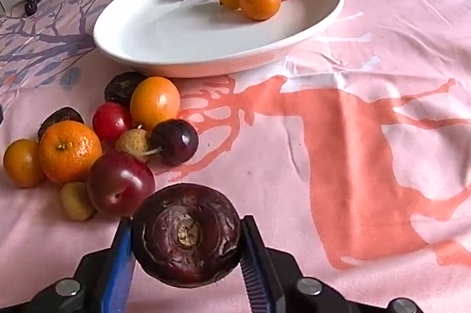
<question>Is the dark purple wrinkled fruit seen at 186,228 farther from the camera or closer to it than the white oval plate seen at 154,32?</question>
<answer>closer</answer>
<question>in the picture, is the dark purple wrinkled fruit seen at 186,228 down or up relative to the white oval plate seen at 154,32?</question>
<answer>down</answer>
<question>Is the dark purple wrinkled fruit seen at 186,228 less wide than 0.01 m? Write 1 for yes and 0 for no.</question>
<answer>0</answer>
